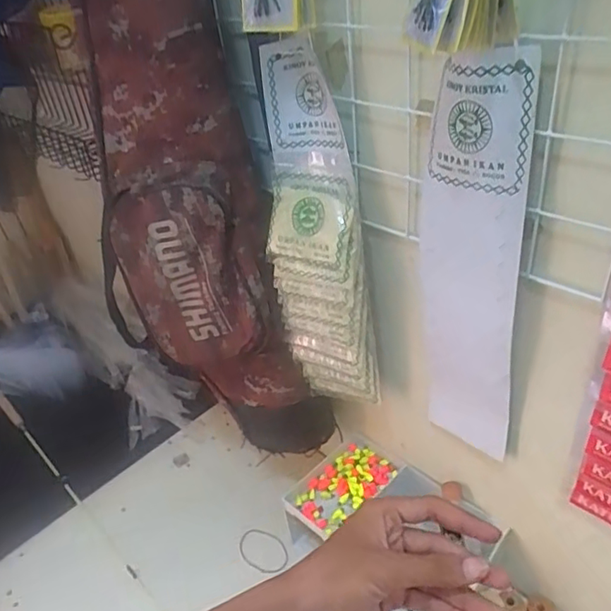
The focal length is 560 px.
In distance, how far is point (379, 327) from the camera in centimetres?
62.2

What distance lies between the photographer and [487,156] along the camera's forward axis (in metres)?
0.404

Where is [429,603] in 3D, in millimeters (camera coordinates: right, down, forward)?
(87, 210, 393)

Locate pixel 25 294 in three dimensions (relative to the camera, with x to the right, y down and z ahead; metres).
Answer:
(-0.616, -0.024, 1.231)

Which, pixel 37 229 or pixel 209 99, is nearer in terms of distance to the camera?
pixel 209 99

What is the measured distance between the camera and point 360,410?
758 millimetres

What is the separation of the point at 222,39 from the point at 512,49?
333mm

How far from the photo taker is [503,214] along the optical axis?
1.372 feet

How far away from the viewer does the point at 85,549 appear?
780mm

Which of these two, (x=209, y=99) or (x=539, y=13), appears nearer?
(x=539, y=13)

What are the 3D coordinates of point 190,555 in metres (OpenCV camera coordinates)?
(-0.156, 0.341, 0.762)

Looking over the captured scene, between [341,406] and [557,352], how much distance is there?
0.340 meters

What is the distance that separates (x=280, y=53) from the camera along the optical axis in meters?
0.501

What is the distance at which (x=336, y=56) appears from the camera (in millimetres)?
500

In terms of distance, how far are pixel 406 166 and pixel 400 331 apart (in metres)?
0.187

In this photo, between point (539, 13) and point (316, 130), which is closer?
point (539, 13)

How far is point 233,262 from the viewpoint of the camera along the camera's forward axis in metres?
0.600

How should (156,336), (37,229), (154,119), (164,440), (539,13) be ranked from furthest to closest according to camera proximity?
(37,229)
(164,440)
(156,336)
(154,119)
(539,13)

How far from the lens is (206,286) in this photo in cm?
61.6

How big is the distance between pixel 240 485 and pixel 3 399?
50.4cm

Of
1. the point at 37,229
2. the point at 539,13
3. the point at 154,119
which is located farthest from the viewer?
the point at 37,229

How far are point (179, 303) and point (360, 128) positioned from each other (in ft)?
0.896

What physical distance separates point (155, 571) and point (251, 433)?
0.733ft
